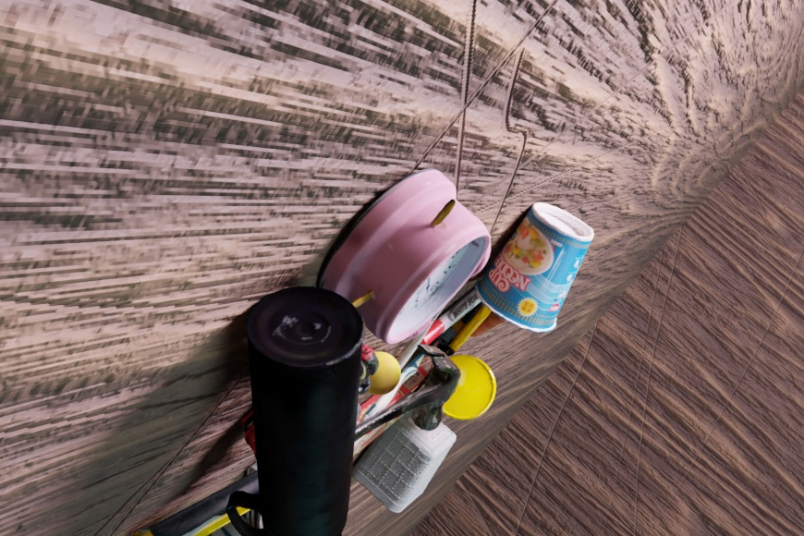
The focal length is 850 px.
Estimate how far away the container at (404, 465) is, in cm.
115.0
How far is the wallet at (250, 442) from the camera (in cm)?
81.2
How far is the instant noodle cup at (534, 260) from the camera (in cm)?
88.6
